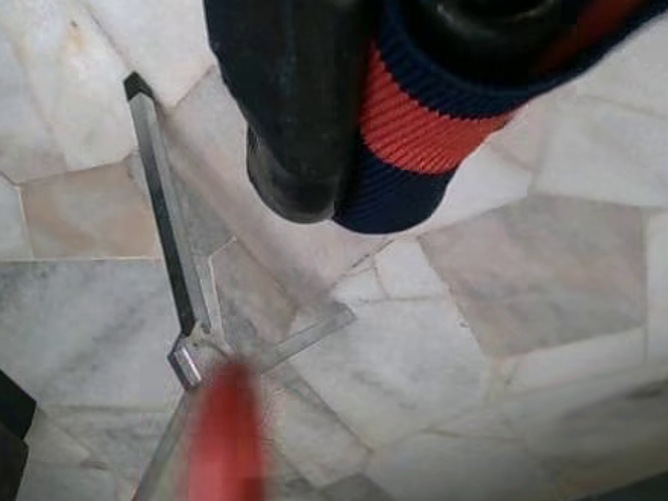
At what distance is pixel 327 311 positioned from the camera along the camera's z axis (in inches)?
33.37

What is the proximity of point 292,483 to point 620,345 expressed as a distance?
573 mm

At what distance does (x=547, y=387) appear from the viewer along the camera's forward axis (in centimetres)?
89.9

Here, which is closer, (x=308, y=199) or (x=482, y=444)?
(x=308, y=199)

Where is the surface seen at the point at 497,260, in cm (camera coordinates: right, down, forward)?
(21.3, 1.3, 79.4)

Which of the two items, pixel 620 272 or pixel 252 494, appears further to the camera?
pixel 620 272

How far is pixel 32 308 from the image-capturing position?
0.865 m

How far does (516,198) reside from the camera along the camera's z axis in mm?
747

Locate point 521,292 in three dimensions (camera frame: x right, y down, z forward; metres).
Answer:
(0.253, 0.057, 0.818)

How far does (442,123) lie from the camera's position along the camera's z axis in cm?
6.5

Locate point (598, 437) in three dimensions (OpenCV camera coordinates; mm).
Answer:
(416, 295, 946)

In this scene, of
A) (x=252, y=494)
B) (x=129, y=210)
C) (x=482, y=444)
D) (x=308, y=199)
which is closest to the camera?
(x=308, y=199)

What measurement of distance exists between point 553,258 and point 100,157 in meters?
0.589

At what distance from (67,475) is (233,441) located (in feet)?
3.597

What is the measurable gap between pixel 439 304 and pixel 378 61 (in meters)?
0.785

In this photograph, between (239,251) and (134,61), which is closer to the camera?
(134,61)

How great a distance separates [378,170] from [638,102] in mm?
706

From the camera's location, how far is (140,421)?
969 millimetres

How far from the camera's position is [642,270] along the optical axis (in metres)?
0.793

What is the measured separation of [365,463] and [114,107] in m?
0.671

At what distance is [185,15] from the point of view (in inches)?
25.62

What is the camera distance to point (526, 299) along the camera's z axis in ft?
2.702

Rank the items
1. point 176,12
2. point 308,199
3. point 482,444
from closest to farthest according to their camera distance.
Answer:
point 308,199 → point 176,12 → point 482,444
